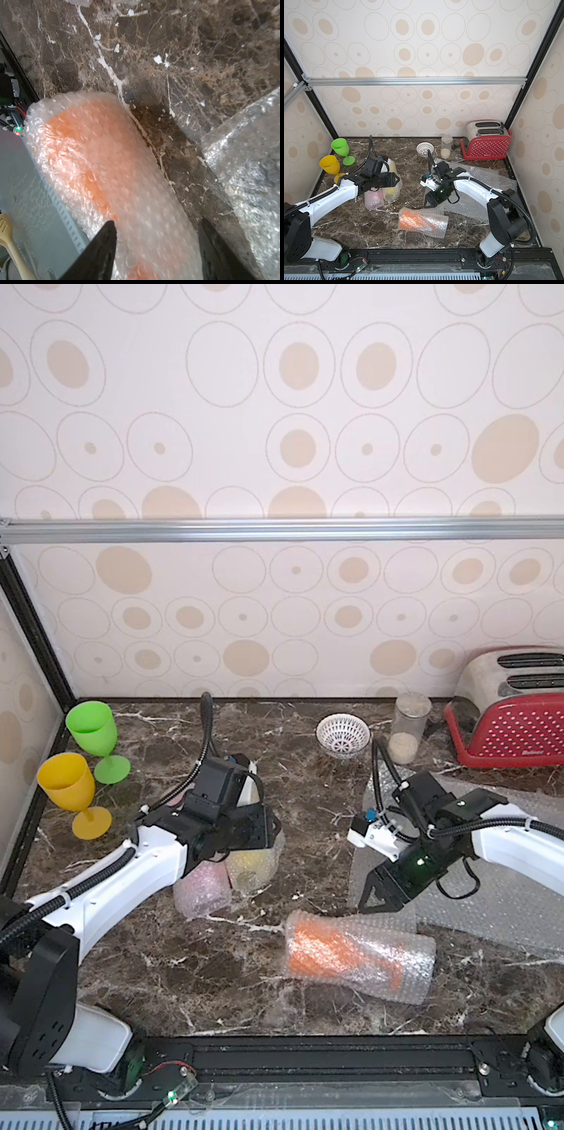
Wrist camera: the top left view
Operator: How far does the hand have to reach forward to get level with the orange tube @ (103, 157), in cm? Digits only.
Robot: 4.9
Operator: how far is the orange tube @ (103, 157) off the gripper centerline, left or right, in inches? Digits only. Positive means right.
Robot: -1.8
